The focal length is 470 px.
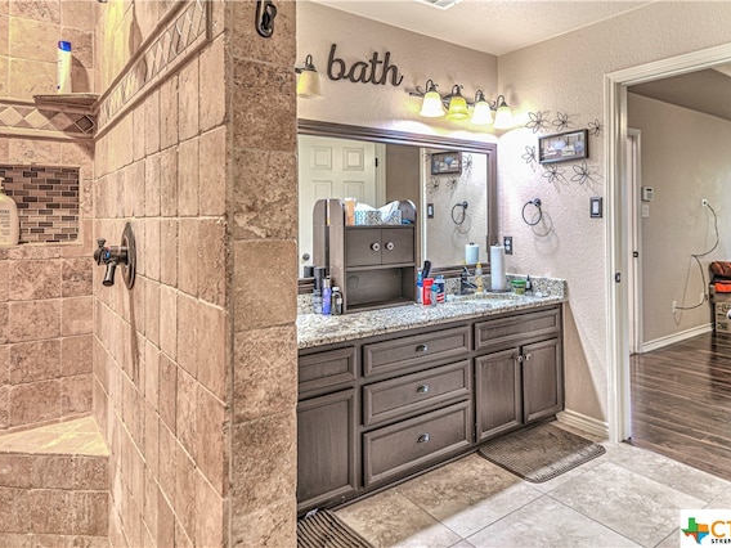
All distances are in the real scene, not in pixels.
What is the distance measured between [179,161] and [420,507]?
6.28 feet

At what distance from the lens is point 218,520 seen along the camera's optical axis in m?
0.82

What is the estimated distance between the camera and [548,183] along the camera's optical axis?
10.3ft

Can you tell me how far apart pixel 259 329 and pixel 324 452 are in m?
1.45

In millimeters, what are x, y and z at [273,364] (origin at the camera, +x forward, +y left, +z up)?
(836, 162, -161)

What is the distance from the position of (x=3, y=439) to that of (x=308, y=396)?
1186 mm

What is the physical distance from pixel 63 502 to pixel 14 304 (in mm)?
799

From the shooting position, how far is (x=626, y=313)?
113 inches

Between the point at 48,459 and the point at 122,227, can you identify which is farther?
the point at 48,459

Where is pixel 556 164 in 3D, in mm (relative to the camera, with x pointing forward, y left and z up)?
(3075, -1273, 732)

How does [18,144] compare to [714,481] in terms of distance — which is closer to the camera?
[18,144]

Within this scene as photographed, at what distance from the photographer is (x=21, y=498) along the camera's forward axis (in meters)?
1.80

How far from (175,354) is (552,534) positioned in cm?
180

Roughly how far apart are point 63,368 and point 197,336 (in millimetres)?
1538

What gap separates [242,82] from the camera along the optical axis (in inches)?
31.0

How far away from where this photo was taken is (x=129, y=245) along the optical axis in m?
1.39

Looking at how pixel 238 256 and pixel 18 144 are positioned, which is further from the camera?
pixel 18 144

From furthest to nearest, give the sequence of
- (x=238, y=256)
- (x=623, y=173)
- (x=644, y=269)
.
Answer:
1. (x=644, y=269)
2. (x=623, y=173)
3. (x=238, y=256)

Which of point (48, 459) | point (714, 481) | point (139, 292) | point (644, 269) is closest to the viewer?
point (139, 292)

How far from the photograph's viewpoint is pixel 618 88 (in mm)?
2807

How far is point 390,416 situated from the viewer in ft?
7.51

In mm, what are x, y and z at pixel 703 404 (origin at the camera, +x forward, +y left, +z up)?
(3285, -2431, -940)

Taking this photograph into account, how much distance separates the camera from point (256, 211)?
807mm
